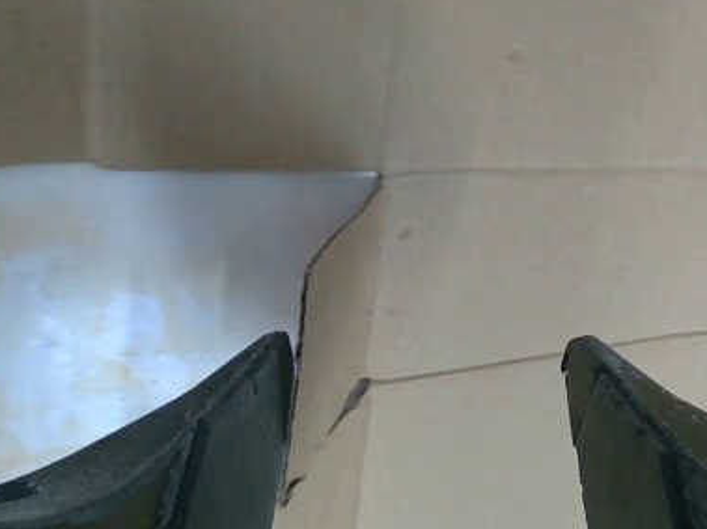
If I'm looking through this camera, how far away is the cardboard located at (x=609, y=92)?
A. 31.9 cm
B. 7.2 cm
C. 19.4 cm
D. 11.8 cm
C. 19.4 cm
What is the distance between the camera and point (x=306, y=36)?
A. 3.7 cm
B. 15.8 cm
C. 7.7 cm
B. 15.8 cm
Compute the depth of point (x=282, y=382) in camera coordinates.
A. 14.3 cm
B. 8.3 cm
A. 14.3 cm
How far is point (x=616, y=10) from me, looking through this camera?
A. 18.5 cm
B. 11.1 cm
A. 18.5 cm
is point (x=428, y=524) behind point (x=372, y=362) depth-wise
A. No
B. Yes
B. Yes
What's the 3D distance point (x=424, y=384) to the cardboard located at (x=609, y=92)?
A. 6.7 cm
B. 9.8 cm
B. 9.8 cm
